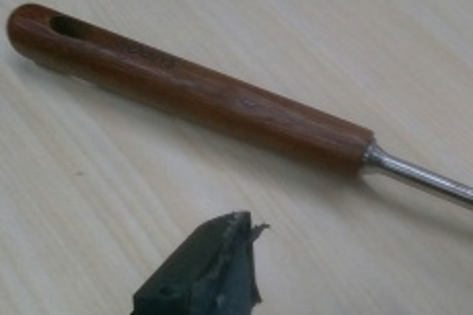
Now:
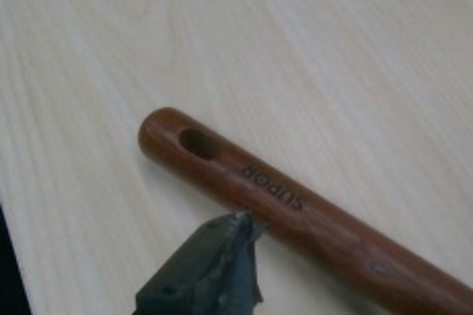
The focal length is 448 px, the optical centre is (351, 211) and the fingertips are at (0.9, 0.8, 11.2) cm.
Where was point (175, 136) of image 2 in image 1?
[45, 23]
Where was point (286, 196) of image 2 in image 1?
[159, 59]
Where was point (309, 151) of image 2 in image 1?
[169, 32]
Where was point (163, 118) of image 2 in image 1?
[29, 12]
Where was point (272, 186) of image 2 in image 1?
[143, 52]
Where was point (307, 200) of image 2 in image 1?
[175, 60]
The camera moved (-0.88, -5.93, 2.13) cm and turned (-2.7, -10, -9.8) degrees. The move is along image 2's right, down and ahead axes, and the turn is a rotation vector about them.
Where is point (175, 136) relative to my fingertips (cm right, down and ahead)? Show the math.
In image 1: (45, 23)
Lens distortion: small
Corrected for the turn = (45, 23) rotated by (2.7, 10, 9.8) degrees = (177, -24)
Disparity in y = -24 - 136 = -160 px
Pixels from centre = -24 - 211 = -235 px
Depth = (focal length * move down - pixels from centre * move ahead) / disparity = (448 * (-5.93) - (-235) * 2.13) / (-160) = (-2656.64 - (-500.55)) / (-160) = -2156.09 / (-160) = 13.5 cm
Right of the camera = (x - centre x) * depth / focal length = (175 - 351) * 13.5 / 448 = -5.3 cm
Down from the camera = (y - centre y) * depth / focal length = (136 - 211) * 13.5 / 448 = -2.3 cm
Offset = (right, down, depth) - fingertips = (-5.3, -2.3, 13.5) - (0.9, 0.8, 11.2) = (-6.2, -3.1, 2.3) cm
Between the fingers? no
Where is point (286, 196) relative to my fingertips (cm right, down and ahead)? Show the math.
In image 1: (159, 59)
Lens distortion: small
Corrected for the turn = (159, 59) rotated by (2.7, 10, 9.8) degrees = (272, 21)
Disparity in y = 21 - 196 = -175 px
Pixels from centre = 21 - 211 = -190 px
Depth = (focal length * move down - pixels from centre * move ahead) / disparity = (448 * (-5.93) - (-190) * 2.13) / (-175) = (-2656.64 - (-404.7)) / (-175) = -2251.94 / (-175) = 12.9 cm
Right of the camera = (x - centre x) * depth / focal length = (286 - 351) * 12.9 / 448 = -1.9 cm
Down from the camera = (y - centre y) * depth / focal length = (196 - 211) * 12.9 / 448 = -0.4 cm
Offset = (right, down, depth) - fingertips = (-1.9, -0.4, 12.9) - (0.9, 0.8, 11.2) = (-2.8, -1.2, 1.7) cm
Between the fingers? no
